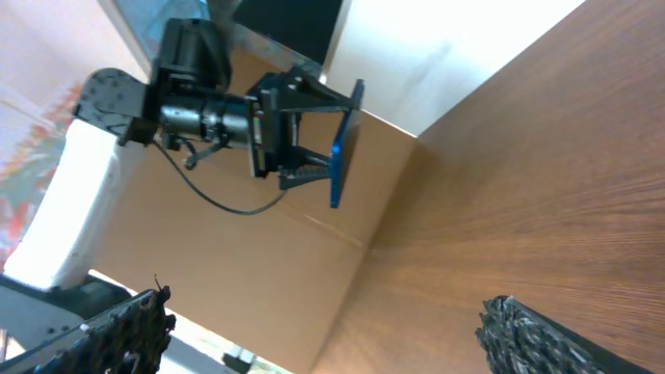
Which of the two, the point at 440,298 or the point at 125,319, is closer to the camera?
the point at 125,319

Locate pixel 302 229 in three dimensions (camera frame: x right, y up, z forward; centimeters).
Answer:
(-8.0, -13.0, 102.1)

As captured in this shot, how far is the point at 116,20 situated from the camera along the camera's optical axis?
1.47 m

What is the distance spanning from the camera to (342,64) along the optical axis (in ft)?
3.29

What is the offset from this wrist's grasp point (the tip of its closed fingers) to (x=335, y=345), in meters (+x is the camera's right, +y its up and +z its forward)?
(0.014, -0.368, 0.756)

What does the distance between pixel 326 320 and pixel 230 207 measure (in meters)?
0.43

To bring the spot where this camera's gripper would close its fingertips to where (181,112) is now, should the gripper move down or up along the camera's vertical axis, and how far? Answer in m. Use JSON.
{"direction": "up", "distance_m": 0.112}

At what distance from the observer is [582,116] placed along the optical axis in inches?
16.05

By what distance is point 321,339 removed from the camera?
945mm

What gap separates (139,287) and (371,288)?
0.63 metres

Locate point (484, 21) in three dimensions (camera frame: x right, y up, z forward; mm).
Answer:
(308, 327, 666)

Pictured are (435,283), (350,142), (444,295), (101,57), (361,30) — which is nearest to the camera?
(350,142)

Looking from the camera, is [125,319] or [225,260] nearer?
[125,319]

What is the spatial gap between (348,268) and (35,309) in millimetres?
771

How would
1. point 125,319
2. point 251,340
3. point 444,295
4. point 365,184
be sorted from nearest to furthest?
point 125,319
point 444,295
point 251,340
point 365,184

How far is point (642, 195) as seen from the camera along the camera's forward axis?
28.5 centimetres

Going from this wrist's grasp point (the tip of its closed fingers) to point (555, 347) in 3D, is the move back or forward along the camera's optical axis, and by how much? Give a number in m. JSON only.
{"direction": "back", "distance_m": 0.028}

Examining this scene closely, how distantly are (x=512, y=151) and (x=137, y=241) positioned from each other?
3.104 feet

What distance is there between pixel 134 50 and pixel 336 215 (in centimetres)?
137.4

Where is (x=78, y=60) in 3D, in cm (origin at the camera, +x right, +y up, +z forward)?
(-154.3, 77.0, 205.3)

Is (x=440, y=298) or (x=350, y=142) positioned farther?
(x=440, y=298)

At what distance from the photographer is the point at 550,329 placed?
0.07 meters

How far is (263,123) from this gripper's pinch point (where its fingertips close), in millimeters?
262

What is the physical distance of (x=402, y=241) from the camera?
77.5cm

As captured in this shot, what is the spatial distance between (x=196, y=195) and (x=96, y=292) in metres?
0.63

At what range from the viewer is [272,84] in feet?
1.04

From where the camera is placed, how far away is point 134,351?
0.266ft
